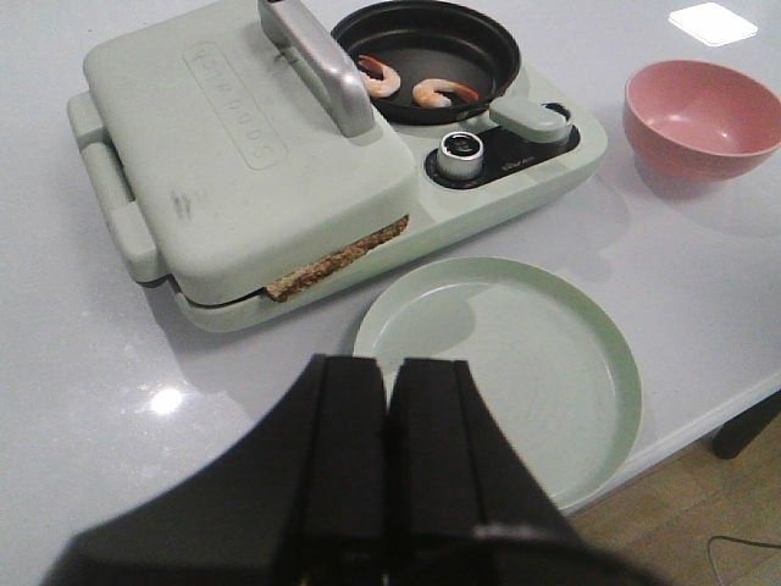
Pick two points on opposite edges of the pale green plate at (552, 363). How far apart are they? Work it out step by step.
Real size ≈ 18.2 cm
Opposite edges: (397, 279), (632, 442)
Size in pixels = √((632 − 397)² + (442 − 279)²) = 286 px
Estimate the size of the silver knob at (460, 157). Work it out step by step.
Real size ≈ 3.8 cm
Opposite edges: (460, 131), (460, 180)
Size in pixels = 180 − 131 = 49 px
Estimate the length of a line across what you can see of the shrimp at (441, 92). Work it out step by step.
Real size ≈ 5.5 cm
Opposite edges: (413, 92), (477, 92)
Size in pixels = 477 − 413 = 64 px
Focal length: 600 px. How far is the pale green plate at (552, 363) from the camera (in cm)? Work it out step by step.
Depth = focal length × real size / size in pixels = 600 × 18.2 / 286 = 38.2 cm
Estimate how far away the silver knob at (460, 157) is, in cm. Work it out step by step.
Depth = focal length × real size / size in pixels = 600 × 3.8 / 49 = 46.5 cm
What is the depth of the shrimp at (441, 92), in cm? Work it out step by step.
Depth = focal length × real size / size in pixels = 600 × 5.5 / 64 = 51.6 cm
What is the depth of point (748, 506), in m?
1.145
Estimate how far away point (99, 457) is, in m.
0.366
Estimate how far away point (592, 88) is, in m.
0.619
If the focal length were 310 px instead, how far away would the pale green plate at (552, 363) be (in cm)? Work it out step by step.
Depth = focal length × real size / size in pixels = 310 × 18.2 / 286 = 19.7 cm
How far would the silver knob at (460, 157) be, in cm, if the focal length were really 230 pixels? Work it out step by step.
Depth = focal length × real size / size in pixels = 230 × 3.8 / 49 = 17.8 cm
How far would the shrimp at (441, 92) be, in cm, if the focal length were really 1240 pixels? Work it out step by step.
Depth = focal length × real size / size in pixels = 1240 × 5.5 / 64 = 106.6 cm
